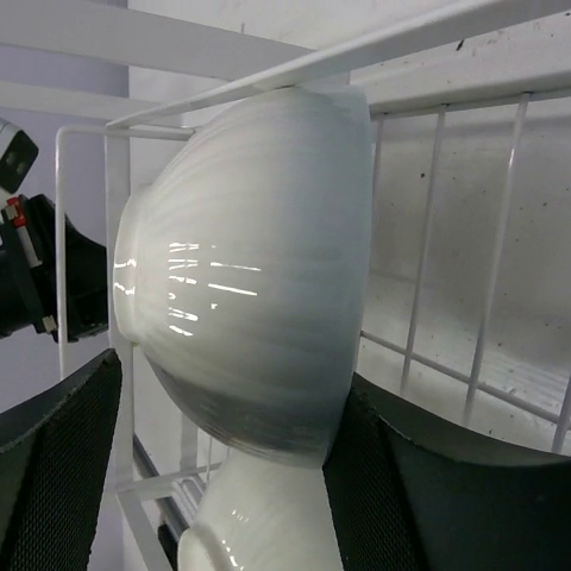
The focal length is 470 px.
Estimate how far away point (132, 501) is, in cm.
32.9
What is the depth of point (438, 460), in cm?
6.5
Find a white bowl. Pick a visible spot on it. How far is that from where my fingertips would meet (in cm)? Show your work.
Where the fingertips would meet: pixel (214, 349), depth ≈ 14.9 cm
White bowl: pixel (245, 262), depth ≈ 11.1 cm
Ahead = object depth - fingertip depth = 11.1 - 14.9 = -3.8 cm
Right of the fingertips ≈ 0.8 cm
Down from the fingertips ≈ -2.5 cm
Straight-line distance = sqrt(ahead^2 + right^2 + down^2) = sqrt((-3.8)^2 + 0.8^2 + (-2.5)^2) = 4.6 cm
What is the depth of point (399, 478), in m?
0.08
